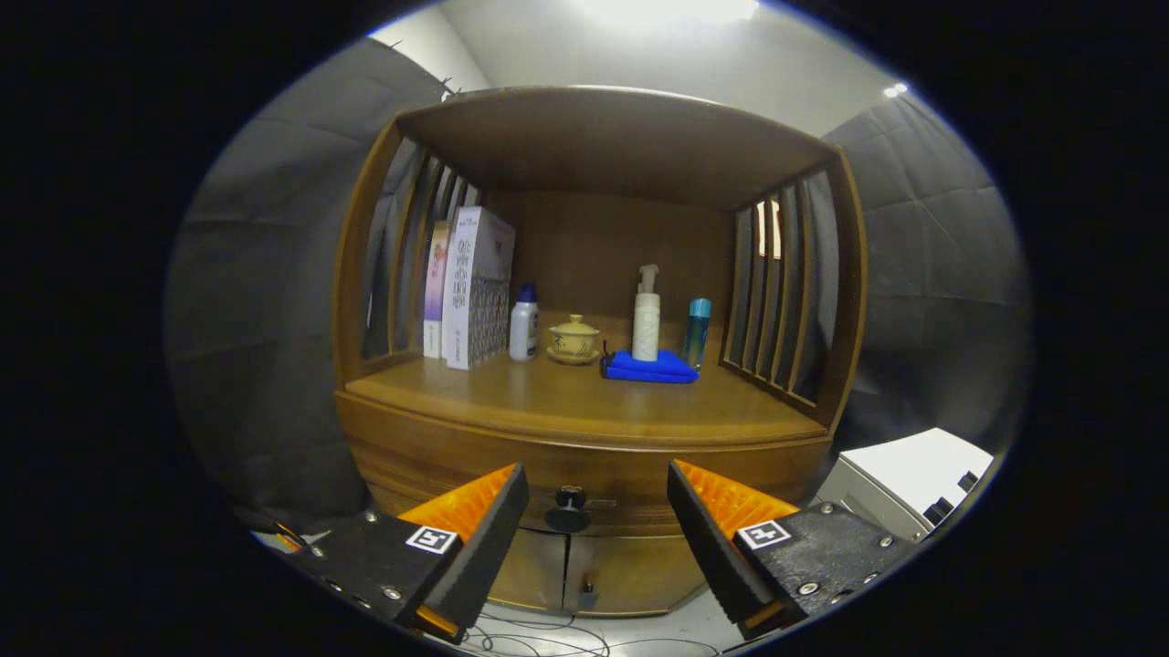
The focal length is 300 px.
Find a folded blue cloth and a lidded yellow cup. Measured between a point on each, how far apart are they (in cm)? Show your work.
Folded blue cloth: pixel (649, 368), depth ≈ 41.6 cm
Lidded yellow cup: pixel (573, 339), depth ≈ 45.0 cm
Gap in the image plane ≈ 11.9 cm
Depth gap = 45.0 - 41.6 = 3.4 cm
Straight-line distance = √(gap in the image plane² + depth gap²) = √(11.9² + 3.4²) = 12.4 cm
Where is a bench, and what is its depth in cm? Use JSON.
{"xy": [584, 402], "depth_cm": 31.3}
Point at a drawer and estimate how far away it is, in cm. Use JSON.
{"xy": [593, 462], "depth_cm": 23.3}
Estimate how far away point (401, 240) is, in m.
0.31
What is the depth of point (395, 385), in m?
0.29
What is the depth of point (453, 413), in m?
0.25
